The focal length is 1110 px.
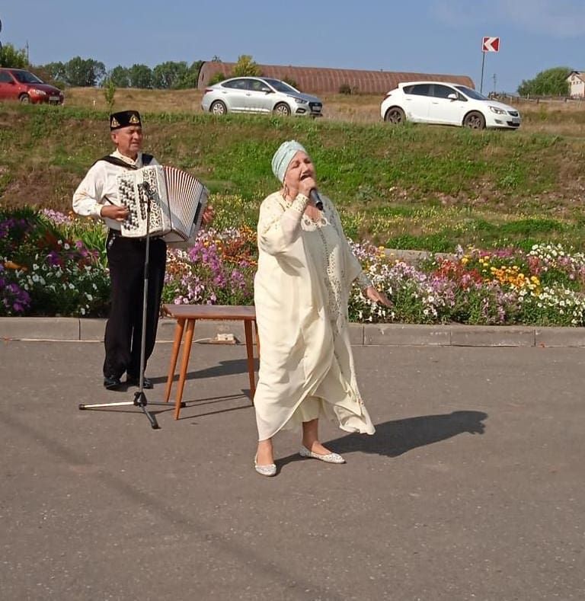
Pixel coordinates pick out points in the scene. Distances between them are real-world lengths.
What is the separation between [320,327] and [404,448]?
1.22 metres

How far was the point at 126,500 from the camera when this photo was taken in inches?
220

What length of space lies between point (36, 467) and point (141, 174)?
232 centimetres

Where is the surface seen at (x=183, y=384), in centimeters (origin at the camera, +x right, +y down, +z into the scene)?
(-74, 57, 753)

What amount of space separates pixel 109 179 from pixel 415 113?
25997 millimetres

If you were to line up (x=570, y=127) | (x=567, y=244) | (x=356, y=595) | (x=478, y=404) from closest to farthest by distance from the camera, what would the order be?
1. (x=356, y=595)
2. (x=478, y=404)
3. (x=567, y=244)
4. (x=570, y=127)

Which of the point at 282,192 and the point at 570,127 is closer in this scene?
the point at 282,192

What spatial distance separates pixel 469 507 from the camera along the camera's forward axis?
18.7 feet

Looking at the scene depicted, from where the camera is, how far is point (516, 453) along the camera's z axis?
268 inches

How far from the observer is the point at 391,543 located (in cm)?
511

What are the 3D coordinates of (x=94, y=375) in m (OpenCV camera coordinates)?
(-1.52, 0.58, 8.52)

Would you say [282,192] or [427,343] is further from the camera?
[427,343]

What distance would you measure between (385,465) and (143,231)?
2.43m

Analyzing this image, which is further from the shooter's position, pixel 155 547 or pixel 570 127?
pixel 570 127

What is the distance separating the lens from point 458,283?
11.4 metres

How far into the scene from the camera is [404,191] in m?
25.0

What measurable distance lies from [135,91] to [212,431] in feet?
222

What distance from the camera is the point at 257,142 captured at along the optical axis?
28453 millimetres

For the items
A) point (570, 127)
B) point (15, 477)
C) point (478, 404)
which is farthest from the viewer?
point (570, 127)

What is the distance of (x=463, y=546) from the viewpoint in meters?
5.11

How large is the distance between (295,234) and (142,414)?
2224 mm

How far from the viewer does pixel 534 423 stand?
24.9 ft

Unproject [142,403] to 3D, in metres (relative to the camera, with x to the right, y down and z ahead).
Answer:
(-0.99, 0.68, 7.36)
